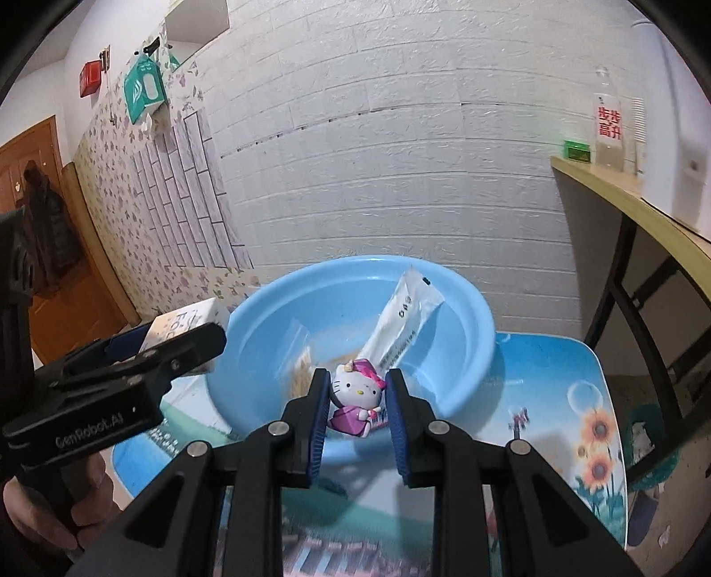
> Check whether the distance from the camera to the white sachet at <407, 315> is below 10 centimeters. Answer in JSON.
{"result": false}
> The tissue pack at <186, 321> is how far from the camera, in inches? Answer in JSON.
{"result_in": 5.7}
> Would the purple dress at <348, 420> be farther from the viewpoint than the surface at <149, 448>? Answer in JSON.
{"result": false}
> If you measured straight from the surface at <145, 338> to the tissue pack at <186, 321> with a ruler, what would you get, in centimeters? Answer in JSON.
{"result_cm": 4.6}
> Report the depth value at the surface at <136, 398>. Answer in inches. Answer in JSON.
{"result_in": 2.7}
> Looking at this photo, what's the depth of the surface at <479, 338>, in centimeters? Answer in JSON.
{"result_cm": 18.8}
